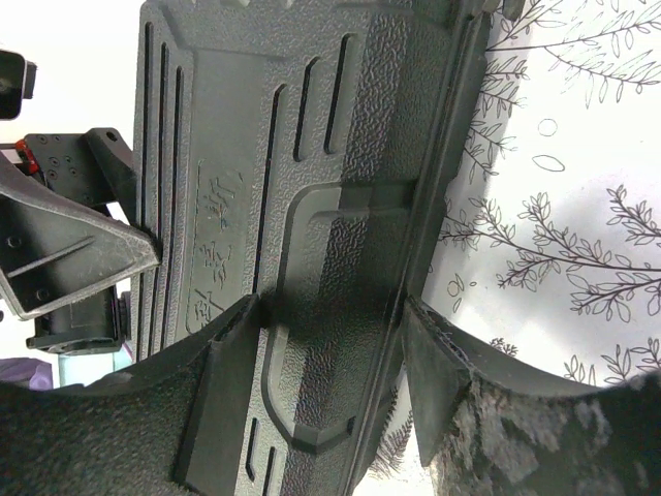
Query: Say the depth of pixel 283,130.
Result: around 12.8 cm
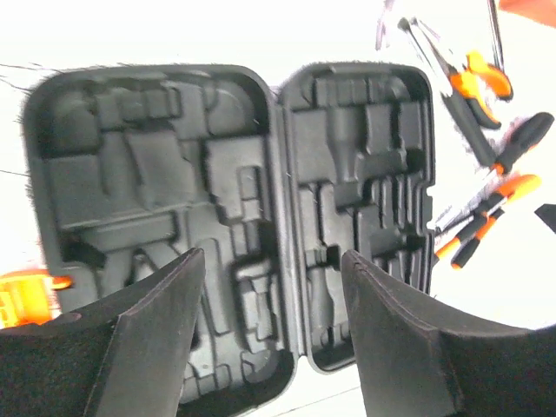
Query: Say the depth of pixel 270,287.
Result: around 25.5 cm
